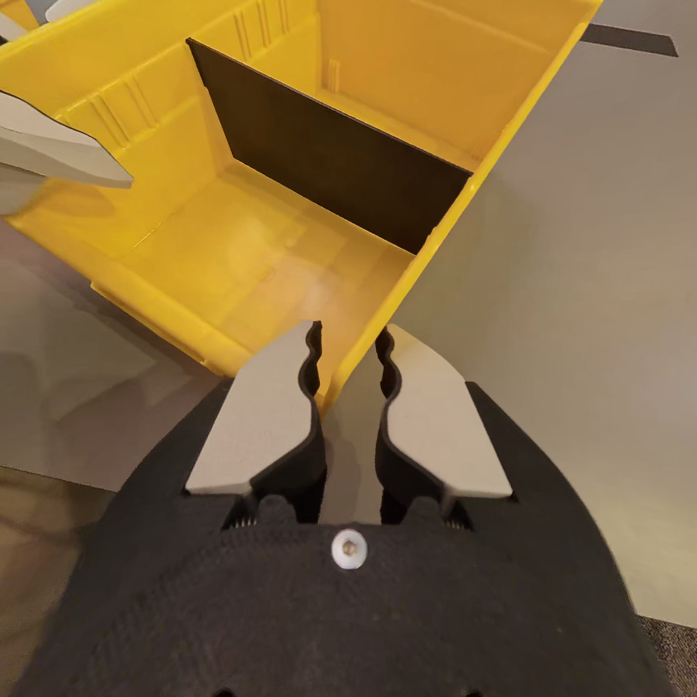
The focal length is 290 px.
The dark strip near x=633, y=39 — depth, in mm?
360 millimeters.

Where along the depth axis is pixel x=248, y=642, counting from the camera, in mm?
40 millimeters from the camera.

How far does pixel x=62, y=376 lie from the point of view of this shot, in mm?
About 182 millimeters from the camera.

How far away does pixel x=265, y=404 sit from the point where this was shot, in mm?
Roughly 82 millimeters from the viewpoint.

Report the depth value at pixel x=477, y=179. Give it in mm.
Pixel x=477, y=179 sits about 123 millimeters away.

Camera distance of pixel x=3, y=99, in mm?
119 millimeters or so.

